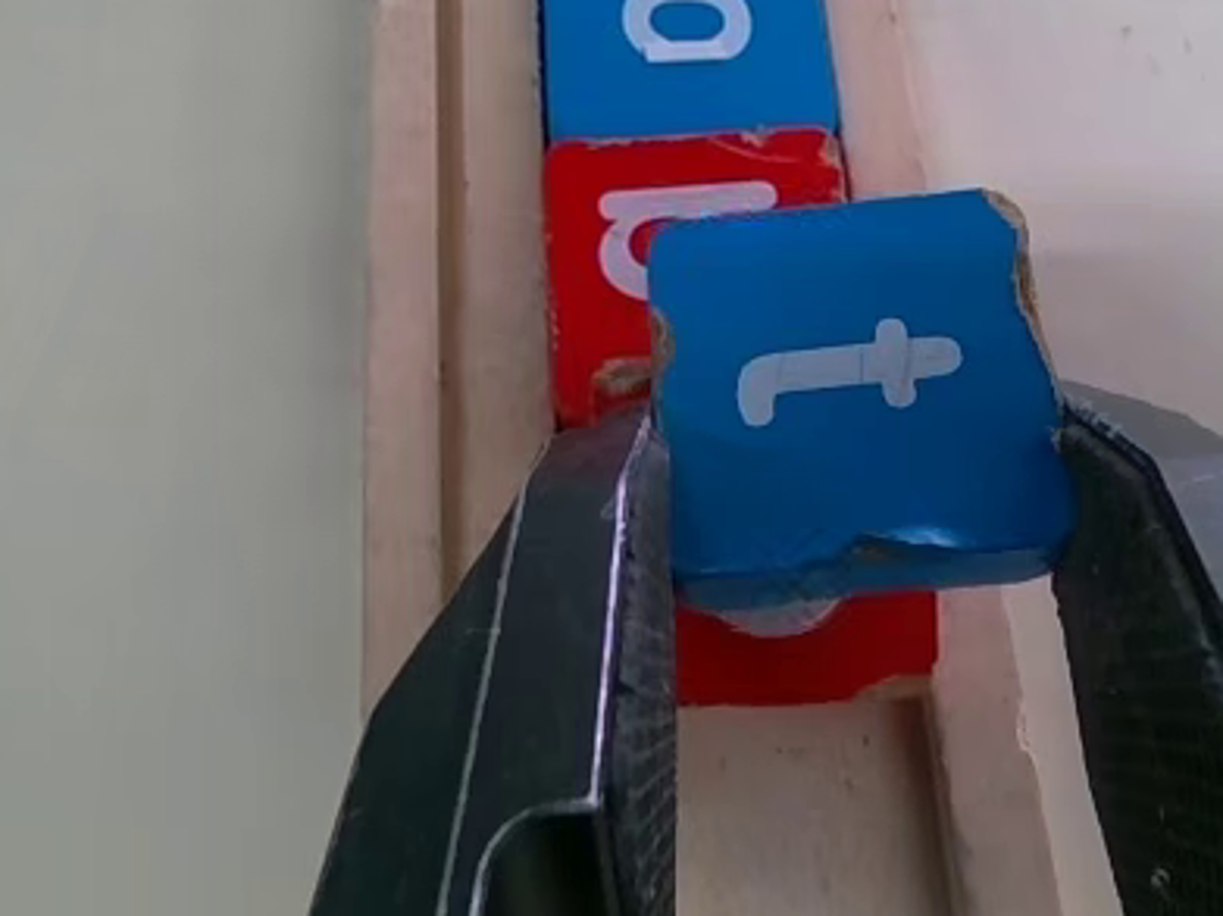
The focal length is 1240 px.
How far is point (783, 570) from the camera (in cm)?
8.8
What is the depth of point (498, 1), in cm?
14.4
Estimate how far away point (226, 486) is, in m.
0.12
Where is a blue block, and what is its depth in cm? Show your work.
Position in the image: (683, 20)
Opposite edges: (542, 28), (823, 17)
Size in pixels = √((823 - 542)² + (28 - 17)²) = 281 px
True size ≈ 3.2 cm
Distance from the camera = focal length × true size / size in pixels = 1240 × 3.2 / 281 = 14.1 cm
